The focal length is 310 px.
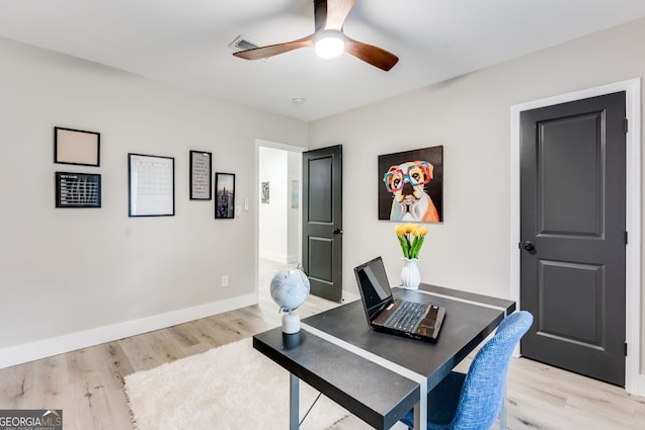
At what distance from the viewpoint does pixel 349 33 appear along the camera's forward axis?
228 cm

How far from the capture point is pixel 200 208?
350 cm

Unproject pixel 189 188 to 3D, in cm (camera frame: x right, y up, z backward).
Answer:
(-145, 29, -339)

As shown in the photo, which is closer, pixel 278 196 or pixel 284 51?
pixel 284 51

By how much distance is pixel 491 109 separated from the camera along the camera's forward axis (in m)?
2.76

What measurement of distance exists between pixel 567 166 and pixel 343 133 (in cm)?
244

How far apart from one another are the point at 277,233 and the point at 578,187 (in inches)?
217

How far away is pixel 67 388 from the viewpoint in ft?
6.94

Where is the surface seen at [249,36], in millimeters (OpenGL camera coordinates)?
(-542, 1322, -2312)

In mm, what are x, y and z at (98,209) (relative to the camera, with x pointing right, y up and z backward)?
(-2012, 45, -2797)

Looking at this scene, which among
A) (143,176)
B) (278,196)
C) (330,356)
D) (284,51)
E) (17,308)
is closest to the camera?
(330,356)

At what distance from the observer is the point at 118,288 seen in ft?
9.61

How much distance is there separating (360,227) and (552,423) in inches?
97.7

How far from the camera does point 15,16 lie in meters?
2.07

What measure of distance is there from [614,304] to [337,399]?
2.37 metres

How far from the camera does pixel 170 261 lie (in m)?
3.27

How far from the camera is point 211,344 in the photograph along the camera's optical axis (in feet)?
9.21

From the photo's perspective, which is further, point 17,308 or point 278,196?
point 278,196

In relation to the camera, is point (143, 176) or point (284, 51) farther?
point (143, 176)

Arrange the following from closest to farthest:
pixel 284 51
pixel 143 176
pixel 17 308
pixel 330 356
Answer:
pixel 330 356 < pixel 284 51 < pixel 17 308 < pixel 143 176

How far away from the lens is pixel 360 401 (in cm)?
82

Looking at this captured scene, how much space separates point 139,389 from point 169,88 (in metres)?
2.75

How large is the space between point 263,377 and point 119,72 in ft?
9.73
